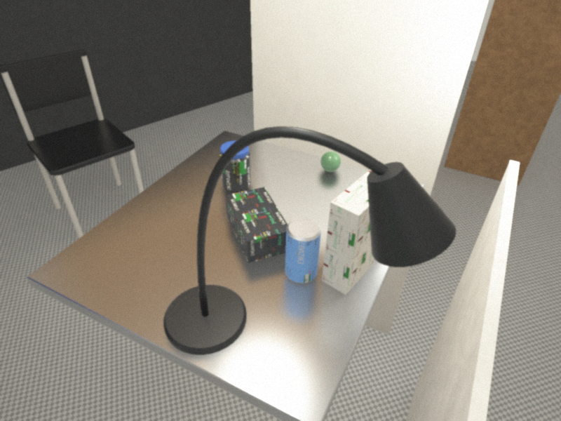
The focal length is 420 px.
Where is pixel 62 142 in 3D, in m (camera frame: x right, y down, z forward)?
(-1.153, -0.361, 2.196)

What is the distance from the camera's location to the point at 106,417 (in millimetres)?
1534

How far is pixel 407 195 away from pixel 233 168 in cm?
66.5

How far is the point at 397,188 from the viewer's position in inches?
16.47

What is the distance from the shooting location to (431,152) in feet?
4.184

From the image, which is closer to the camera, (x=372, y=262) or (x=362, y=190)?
(x=362, y=190)

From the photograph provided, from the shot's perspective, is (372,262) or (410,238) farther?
(372,262)

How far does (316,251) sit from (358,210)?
13.8cm

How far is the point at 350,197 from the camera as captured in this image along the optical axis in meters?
0.731

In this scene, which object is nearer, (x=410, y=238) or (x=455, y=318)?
(x=410, y=238)

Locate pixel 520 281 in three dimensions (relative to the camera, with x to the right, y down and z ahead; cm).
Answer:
(120.5, 35.7, 208.7)

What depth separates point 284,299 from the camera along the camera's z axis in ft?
2.647

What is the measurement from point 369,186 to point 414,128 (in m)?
0.909

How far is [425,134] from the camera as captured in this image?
1.253 meters

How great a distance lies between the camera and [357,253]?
768mm

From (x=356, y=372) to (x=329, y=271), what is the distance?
1.048 meters

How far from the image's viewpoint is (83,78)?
2.241 m
